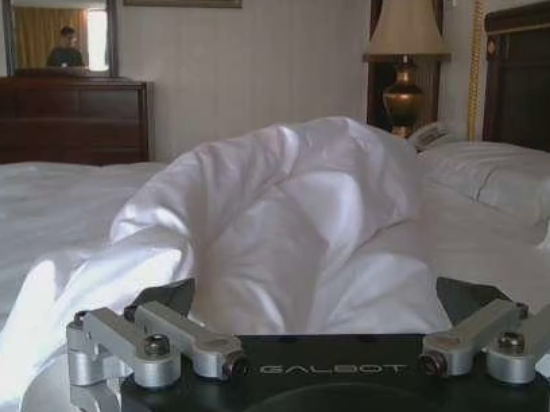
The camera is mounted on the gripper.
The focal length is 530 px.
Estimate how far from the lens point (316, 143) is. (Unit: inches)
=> 29.2 inches
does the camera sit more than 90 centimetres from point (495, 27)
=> yes
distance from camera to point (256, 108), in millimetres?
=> 3804 millimetres
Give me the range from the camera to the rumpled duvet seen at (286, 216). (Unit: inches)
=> 20.9 inches
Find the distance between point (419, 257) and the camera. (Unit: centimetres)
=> 71.6 centimetres
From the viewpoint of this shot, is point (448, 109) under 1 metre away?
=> no
